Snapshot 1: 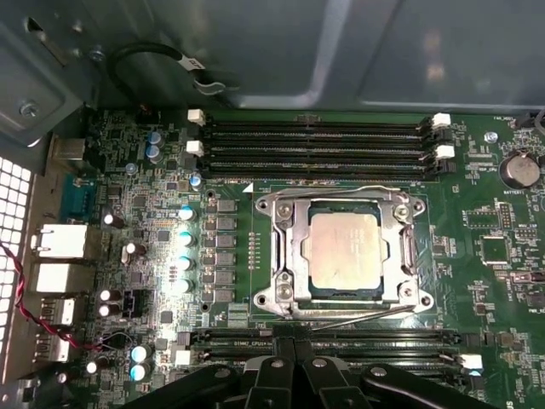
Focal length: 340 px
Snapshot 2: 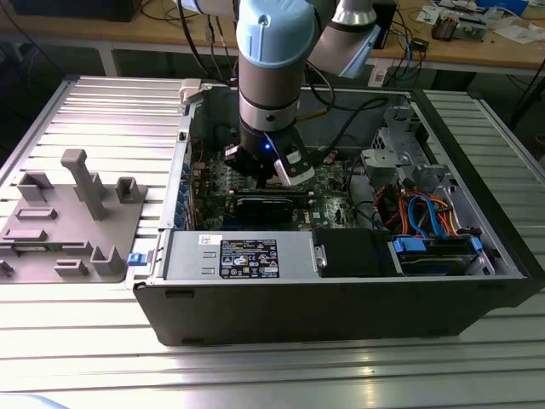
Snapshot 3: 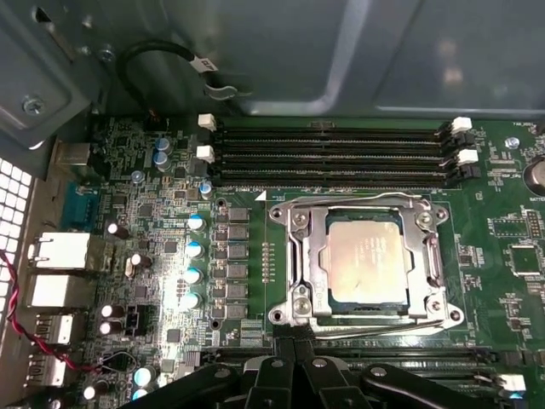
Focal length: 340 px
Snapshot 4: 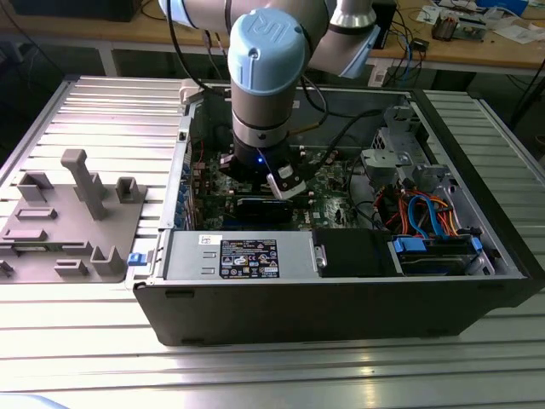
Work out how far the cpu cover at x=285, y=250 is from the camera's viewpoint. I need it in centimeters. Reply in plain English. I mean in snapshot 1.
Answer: The cpu cover at x=285, y=250 has a depth from the camera of 19.3 centimetres.
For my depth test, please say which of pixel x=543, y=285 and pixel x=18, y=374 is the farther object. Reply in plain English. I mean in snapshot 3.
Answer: When pixel x=543, y=285 and pixel x=18, y=374 are compared by camera distance, the farther is pixel x=543, y=285.
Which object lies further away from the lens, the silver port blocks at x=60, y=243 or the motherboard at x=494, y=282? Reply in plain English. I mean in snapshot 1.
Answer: Comparing the motherboard at x=494, y=282 and the silver port blocks at x=60, y=243, the more distant object is the motherboard.
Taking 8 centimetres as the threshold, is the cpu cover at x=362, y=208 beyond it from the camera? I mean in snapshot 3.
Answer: Yes.
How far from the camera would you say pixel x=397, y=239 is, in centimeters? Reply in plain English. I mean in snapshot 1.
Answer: Looking through the camera, pixel x=397, y=239 is about 19.4 centimetres away.
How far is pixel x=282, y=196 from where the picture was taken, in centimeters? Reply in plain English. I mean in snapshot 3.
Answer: The picture puts pixel x=282, y=196 at a depth of 19.5 centimetres.
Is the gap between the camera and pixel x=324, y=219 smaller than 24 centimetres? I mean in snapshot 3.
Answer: Yes.
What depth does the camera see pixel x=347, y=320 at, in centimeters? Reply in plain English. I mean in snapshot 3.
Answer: From where the picture was taken, pixel x=347, y=320 is about 17.4 centimetres away.
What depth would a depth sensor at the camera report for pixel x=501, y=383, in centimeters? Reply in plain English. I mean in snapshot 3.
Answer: The picture puts pixel x=501, y=383 at a depth of 15.5 centimetres.
